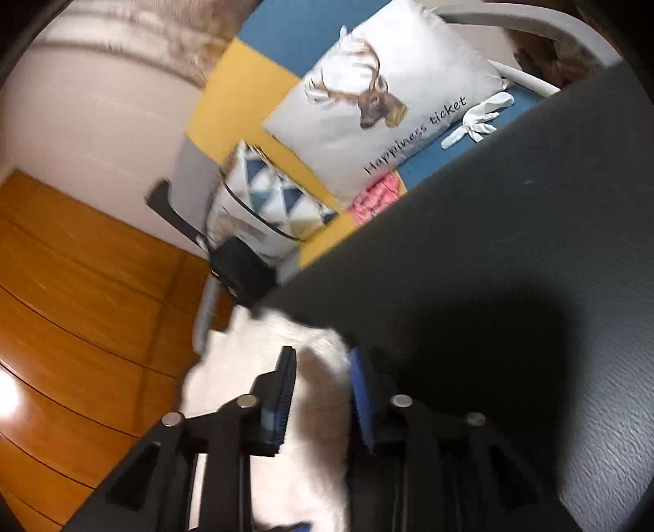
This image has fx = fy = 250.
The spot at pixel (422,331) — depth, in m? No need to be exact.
Looks like 0.12 metres.
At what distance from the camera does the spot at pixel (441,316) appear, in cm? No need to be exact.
11 centimetres, roughly.
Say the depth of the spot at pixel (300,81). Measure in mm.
Roughly 485 millimetres from the viewpoint.
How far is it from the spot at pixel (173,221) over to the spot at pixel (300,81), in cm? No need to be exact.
About 90 centimetres, straight-line.
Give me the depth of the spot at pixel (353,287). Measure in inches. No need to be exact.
7 inches, roughly.
